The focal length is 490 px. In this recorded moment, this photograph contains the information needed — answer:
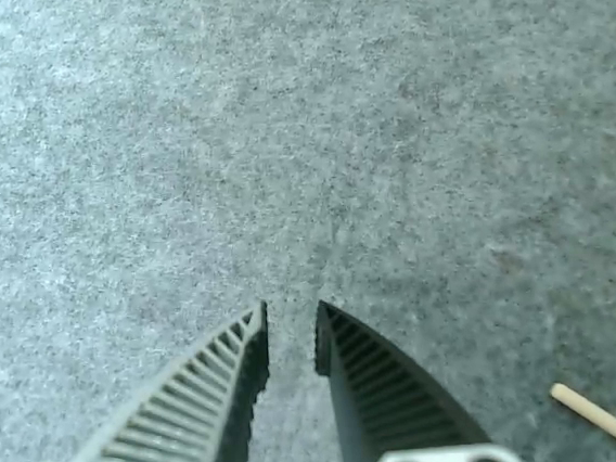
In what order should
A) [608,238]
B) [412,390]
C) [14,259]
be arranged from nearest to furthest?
[412,390] → [608,238] → [14,259]

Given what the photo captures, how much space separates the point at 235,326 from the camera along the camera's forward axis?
0.395ft

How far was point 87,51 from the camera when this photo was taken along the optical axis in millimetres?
233

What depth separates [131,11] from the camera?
9.31 inches

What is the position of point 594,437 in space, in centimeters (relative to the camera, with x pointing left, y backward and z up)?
(-9.6, -16.3, -6.9)

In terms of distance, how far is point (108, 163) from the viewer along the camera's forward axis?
216mm

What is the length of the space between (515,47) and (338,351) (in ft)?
0.527

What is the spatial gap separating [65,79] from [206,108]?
7.2 cm

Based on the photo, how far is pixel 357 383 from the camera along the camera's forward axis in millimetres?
101

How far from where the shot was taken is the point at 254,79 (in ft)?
0.713

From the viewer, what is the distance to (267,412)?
0.180 metres

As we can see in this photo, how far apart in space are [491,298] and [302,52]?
5.15 inches

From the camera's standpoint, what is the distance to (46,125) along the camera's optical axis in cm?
22.6

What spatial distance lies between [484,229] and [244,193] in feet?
0.315

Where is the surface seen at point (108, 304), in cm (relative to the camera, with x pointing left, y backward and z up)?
(8.1, -19.9, -3.0)

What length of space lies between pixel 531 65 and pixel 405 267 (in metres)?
0.099

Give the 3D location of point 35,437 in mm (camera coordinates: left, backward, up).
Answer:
(106, -189, -80)

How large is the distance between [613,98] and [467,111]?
0.056 m

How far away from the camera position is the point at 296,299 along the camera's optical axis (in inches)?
7.45

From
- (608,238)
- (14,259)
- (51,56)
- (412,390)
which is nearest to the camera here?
(412,390)

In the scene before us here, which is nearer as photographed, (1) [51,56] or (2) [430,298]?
(2) [430,298]

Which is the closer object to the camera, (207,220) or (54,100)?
(207,220)

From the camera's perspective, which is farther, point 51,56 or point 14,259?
point 51,56
